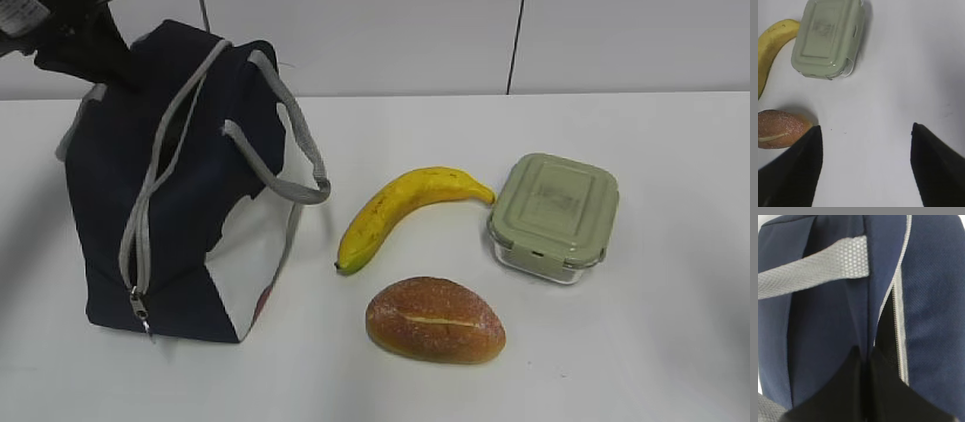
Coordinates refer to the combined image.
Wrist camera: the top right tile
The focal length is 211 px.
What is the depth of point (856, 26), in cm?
31.5
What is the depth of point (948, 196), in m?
0.072
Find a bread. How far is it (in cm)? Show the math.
Location: (777, 128)
Edges: (780, 110), (780, 148)
Apparent span = 148 - 110 = 38 px
Actual span: about 5.9 cm
Distance from the camera = focal length * actual span / apparent span = 211 * 5.9 / 38 = 32.8 cm
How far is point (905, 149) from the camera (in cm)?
29.6
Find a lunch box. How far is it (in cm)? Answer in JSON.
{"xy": [828, 36], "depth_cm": 31.6}
